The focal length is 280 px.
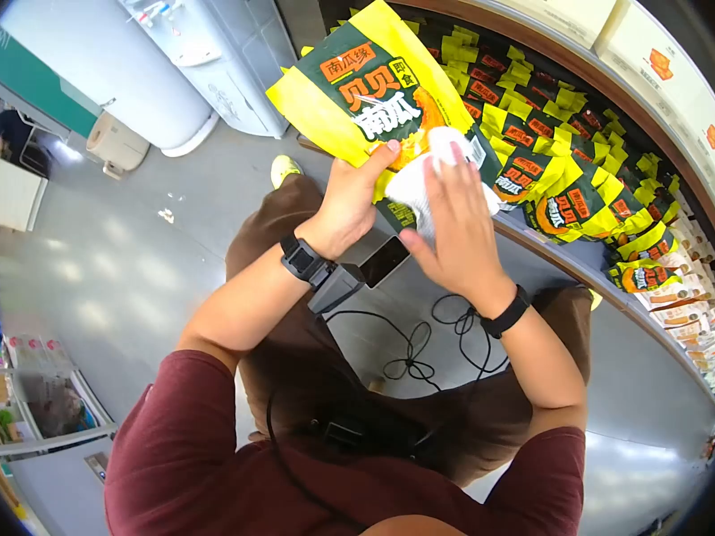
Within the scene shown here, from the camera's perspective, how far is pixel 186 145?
890 millimetres

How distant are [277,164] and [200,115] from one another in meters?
0.510

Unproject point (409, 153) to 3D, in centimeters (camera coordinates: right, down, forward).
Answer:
(5.8, -12.3, 27.7)

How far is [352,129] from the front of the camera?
26.5cm

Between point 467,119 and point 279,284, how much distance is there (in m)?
0.294

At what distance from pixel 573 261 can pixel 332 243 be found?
69.2cm

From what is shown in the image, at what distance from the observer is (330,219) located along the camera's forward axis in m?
0.285

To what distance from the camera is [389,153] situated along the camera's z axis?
0.265 meters

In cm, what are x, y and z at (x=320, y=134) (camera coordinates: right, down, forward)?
(-4.0, -14.5, 27.3)

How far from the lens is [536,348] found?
0.263 meters

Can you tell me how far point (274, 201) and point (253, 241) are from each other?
17.8cm

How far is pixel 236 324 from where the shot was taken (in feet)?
0.936

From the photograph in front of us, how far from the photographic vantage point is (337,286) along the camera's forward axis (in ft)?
0.970

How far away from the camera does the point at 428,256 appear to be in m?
0.288

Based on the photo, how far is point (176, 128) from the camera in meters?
0.886

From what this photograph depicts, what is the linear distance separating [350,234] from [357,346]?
0.523 metres

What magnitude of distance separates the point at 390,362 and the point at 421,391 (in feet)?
0.402

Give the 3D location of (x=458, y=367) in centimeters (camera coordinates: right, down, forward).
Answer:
(29.1, 28.9, 71.7)
